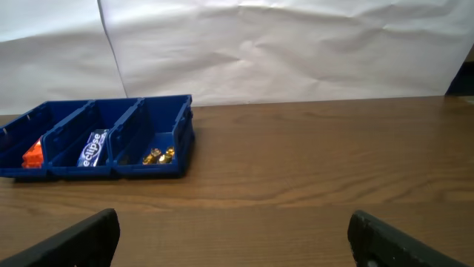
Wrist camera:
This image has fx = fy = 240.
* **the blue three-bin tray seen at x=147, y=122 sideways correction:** left 179 mm
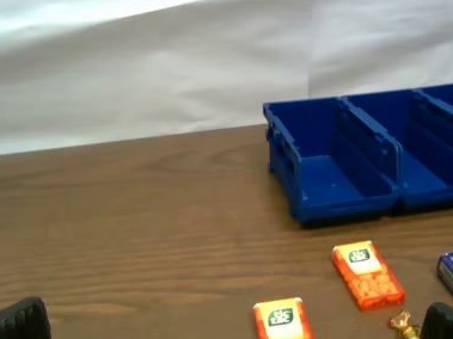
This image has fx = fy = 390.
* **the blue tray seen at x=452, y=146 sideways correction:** right 228 mm
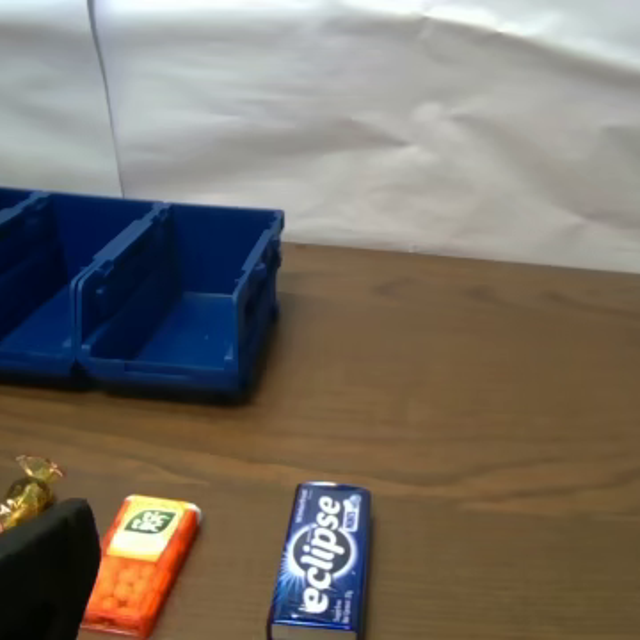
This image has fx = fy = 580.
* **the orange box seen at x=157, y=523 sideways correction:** left 108 mm
